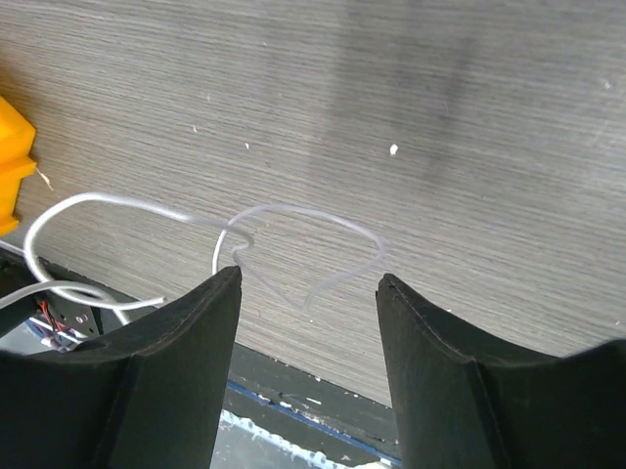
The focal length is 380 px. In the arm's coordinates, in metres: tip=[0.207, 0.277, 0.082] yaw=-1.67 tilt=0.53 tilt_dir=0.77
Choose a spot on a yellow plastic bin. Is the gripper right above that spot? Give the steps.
Yellow plastic bin: pixel (16, 129)
Going straight down, the gripper lands at: (361, 209)
Offset right in the picture ≈ -0.225 m
Offset up in the picture ≈ 0.023 m
Picture right, in the arm's axes = (cos(yaw), sin(yaw)) = (cos(-1.67), sin(-1.67)) = (-0.099, -0.995)
Picture up, in the arm's axes = (-sin(yaw), cos(yaw)) = (0.995, -0.099)
Move = offset right · picture right + offset up · picture up = -0.225 · (-0.099, -0.995) + 0.023 · (0.995, -0.099) = (0.045, 0.222) m
Target = tip + move = (0.207, 0.277) + (0.045, 0.222) = (0.252, 0.499) m
Length of the move = √(0.045² + 0.222²) = 0.227 m
Lined up (within 0.02 m)? 0.227 ≥ 0.02, so no
